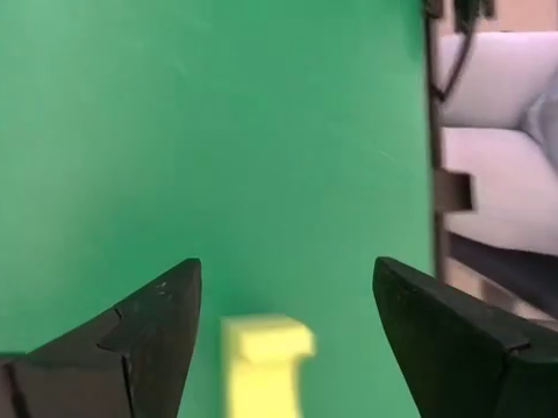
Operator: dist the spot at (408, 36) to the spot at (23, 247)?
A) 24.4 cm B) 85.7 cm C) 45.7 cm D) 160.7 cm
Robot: A) 24.4 cm
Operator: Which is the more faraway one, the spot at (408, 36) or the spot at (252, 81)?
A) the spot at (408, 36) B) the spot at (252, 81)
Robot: A) the spot at (408, 36)
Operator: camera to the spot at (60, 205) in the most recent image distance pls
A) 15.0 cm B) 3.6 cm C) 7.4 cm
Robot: A) 15.0 cm
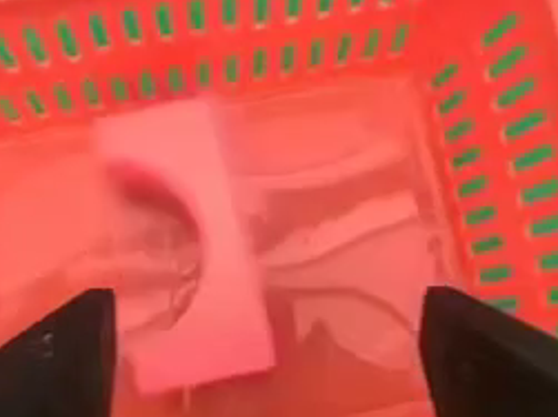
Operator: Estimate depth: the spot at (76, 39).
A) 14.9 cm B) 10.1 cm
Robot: A) 14.9 cm
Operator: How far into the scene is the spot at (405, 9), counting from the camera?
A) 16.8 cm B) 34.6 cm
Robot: A) 16.8 cm
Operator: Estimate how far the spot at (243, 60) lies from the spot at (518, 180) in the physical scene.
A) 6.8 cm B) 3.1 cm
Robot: A) 6.8 cm
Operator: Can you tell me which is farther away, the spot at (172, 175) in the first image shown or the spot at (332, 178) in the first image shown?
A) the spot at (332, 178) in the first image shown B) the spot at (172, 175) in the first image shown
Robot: A) the spot at (332, 178) in the first image shown
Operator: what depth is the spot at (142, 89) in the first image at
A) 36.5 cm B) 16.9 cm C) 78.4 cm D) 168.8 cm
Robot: B) 16.9 cm
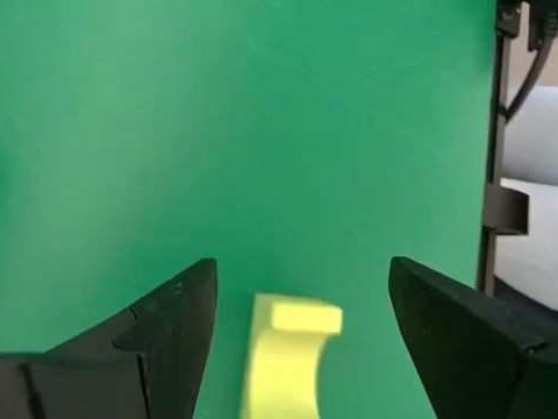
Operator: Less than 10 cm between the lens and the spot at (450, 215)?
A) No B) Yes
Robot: A) No
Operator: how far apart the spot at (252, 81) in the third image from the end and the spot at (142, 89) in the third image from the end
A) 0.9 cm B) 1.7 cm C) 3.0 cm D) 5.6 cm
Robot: D) 5.6 cm
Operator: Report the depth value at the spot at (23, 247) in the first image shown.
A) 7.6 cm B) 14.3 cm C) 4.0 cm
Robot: B) 14.3 cm
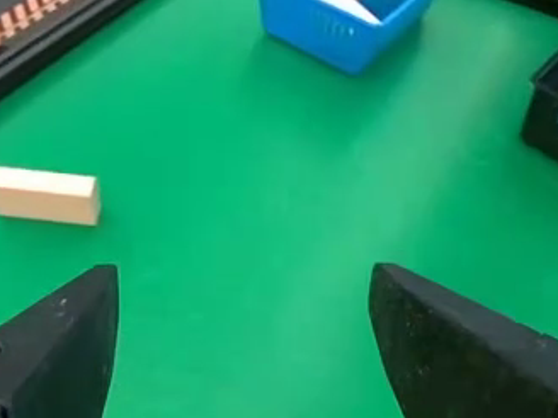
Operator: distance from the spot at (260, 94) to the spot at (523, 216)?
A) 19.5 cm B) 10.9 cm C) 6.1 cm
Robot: A) 19.5 cm
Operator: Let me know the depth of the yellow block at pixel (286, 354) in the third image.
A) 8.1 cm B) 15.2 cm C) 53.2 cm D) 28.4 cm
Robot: B) 15.2 cm
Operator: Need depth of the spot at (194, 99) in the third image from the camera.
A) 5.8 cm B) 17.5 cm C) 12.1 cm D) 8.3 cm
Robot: B) 17.5 cm
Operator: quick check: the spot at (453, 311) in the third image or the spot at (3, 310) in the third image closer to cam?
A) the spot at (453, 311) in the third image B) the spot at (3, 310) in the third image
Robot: A) the spot at (453, 311) in the third image
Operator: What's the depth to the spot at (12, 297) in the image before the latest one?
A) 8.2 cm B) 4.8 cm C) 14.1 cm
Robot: C) 14.1 cm
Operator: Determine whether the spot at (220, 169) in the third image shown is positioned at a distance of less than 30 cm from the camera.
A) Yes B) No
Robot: A) Yes
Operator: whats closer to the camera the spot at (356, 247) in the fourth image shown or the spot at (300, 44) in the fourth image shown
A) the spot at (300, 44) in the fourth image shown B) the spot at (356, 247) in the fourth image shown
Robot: B) the spot at (356, 247) in the fourth image shown
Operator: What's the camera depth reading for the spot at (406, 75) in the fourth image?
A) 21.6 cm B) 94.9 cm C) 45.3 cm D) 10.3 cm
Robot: C) 45.3 cm
